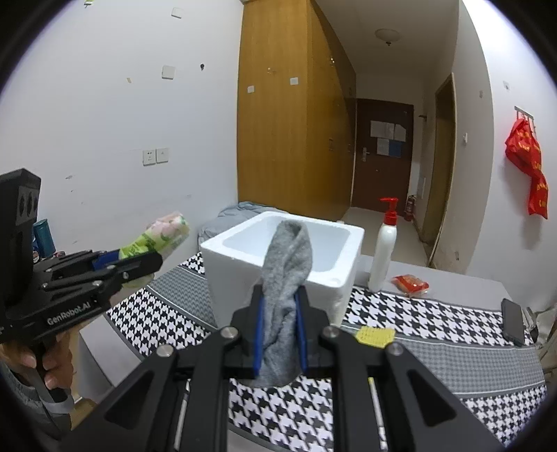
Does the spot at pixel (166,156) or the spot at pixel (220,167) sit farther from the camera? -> the spot at pixel (220,167)
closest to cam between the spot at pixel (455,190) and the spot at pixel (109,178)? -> That would be the spot at pixel (109,178).
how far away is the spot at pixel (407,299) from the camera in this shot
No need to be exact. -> About 0.4 m from the camera.
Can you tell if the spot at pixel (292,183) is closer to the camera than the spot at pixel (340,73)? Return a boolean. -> true
